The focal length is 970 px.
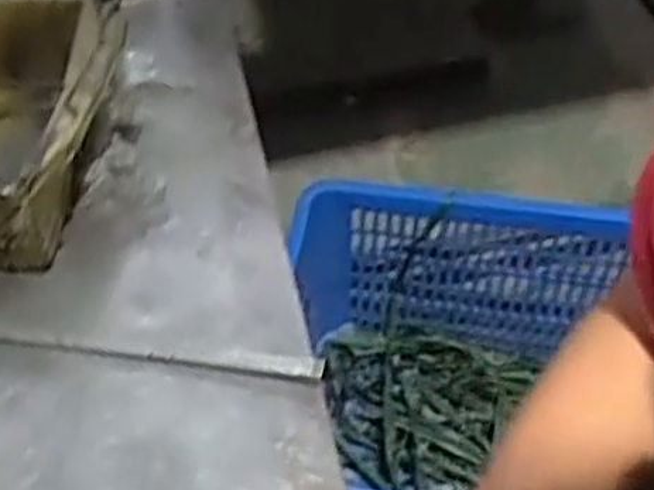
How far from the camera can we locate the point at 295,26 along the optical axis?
5.203 ft

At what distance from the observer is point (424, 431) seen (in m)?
1.186

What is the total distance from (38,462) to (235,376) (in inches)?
4.38

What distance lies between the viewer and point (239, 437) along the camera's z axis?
49.7 centimetres

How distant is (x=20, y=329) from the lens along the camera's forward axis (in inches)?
20.58

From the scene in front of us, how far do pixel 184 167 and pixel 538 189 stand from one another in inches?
44.26

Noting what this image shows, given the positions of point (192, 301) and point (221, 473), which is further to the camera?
point (192, 301)

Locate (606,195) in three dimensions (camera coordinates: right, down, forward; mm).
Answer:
(443, -78, 1635)

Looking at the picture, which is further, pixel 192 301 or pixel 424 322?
pixel 424 322

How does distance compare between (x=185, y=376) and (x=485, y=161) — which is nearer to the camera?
(x=185, y=376)

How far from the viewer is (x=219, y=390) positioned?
509mm

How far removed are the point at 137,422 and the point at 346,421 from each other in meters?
0.758

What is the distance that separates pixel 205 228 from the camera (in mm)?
581

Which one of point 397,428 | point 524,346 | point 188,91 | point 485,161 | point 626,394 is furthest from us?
point 485,161

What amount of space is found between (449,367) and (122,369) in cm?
80.3

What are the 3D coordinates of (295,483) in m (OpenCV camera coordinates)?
(-0.015, 0.119, 0.484)

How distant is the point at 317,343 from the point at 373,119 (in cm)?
52.2

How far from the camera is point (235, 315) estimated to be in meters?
0.546

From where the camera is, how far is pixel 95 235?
57.7cm

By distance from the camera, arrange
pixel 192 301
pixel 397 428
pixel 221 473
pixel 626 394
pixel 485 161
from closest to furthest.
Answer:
1. pixel 626 394
2. pixel 221 473
3. pixel 192 301
4. pixel 397 428
5. pixel 485 161

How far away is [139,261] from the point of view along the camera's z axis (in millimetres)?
568

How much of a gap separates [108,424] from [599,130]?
123.1 cm

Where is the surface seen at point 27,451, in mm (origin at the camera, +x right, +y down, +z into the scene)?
(-154, 107, 486)
